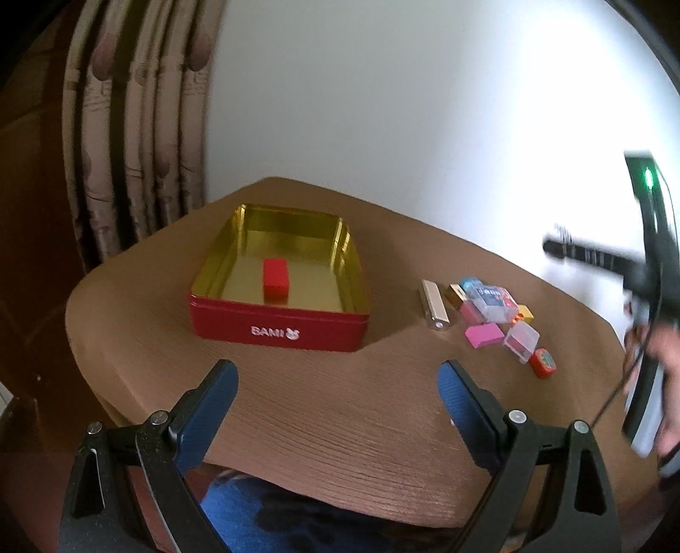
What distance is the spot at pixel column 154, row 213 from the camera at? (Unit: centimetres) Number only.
66.4
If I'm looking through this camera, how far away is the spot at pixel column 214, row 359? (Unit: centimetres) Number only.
22.7
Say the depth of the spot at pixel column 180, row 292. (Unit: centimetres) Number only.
28.1
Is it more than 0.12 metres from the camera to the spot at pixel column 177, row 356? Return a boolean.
True
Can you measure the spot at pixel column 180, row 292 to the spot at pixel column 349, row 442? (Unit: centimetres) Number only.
25.5
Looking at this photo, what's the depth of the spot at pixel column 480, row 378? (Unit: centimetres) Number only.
27.6
